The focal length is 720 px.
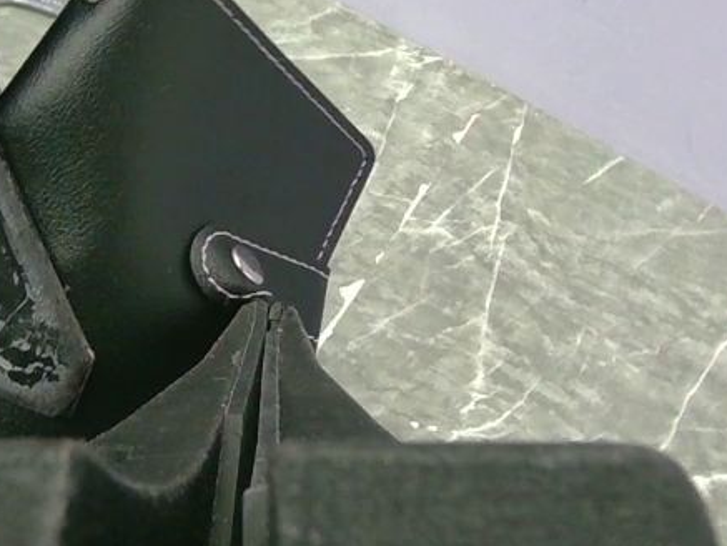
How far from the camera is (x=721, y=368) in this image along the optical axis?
1.695ft

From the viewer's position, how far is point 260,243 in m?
0.165

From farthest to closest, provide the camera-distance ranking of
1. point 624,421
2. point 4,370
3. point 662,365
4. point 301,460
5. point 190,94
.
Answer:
point 662,365, point 624,421, point 190,94, point 4,370, point 301,460

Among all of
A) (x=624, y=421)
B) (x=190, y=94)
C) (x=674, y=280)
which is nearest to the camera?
(x=190, y=94)

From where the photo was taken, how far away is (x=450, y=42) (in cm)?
64.0

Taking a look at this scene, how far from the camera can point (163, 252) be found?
147mm

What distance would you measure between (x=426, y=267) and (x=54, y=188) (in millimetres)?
371

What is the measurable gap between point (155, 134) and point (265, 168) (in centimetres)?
2.9

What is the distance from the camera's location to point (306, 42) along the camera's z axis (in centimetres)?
60.2

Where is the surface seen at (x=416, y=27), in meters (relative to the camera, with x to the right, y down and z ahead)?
(0.046, -0.221, 0.643)

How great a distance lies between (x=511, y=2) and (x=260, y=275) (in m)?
0.507

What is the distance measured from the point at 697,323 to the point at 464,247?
0.176 metres

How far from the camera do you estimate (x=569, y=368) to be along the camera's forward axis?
47.6 centimetres

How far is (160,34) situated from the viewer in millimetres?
140

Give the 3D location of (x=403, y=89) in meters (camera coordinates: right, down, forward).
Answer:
(0.032, -0.154, 0.602)

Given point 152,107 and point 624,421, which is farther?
point 624,421

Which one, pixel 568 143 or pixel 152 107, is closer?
pixel 152 107

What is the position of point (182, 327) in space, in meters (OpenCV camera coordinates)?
(-0.039, 0.011, 0.152)

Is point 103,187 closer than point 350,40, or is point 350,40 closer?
point 103,187

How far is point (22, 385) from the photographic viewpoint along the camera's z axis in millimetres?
127

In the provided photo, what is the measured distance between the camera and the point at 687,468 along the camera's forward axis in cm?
45.8

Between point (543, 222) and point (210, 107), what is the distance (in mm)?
434

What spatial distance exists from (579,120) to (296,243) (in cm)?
52.0
